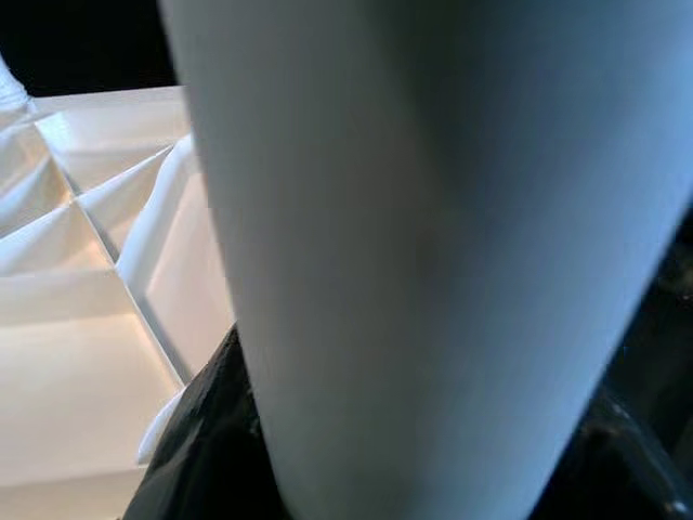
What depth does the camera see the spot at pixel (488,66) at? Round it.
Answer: Around 4cm
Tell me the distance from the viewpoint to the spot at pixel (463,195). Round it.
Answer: Around 4cm
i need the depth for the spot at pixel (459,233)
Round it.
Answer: Around 4cm
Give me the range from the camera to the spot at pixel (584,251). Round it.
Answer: Around 4cm
